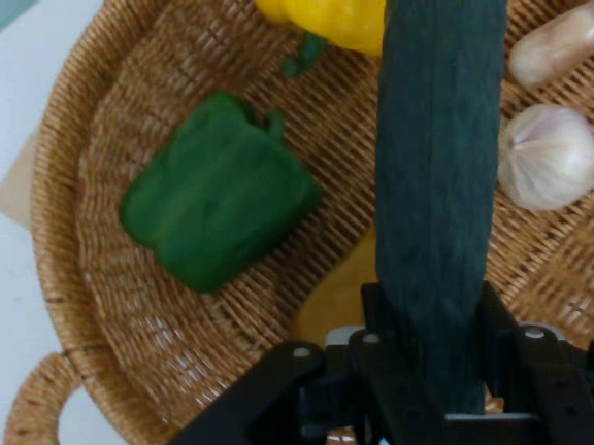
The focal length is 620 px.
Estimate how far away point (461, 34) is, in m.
0.157
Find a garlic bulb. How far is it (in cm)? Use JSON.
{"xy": [552, 164], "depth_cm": 27.6}
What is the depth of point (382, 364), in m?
0.132
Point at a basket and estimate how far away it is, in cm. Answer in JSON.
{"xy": [154, 349], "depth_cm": 30.3}
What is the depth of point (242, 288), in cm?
32.3
